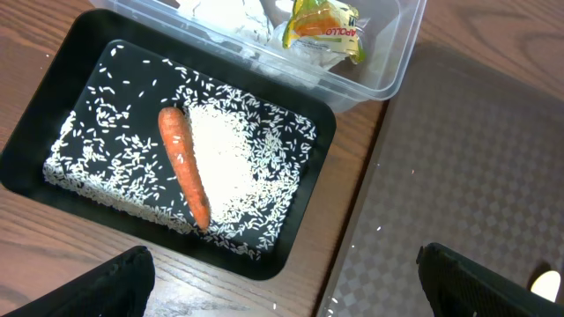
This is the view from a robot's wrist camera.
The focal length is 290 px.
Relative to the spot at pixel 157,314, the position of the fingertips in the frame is higher.
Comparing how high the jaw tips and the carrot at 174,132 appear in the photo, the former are lower.
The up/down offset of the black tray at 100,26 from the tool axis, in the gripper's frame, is 66 mm up.
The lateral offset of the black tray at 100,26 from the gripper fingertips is 185 mm to the left.
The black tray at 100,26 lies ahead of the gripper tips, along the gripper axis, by 246 mm.
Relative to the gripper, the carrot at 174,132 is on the left.
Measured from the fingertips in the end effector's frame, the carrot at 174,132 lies 107 mm to the left, 28 mm down and 193 mm forward.
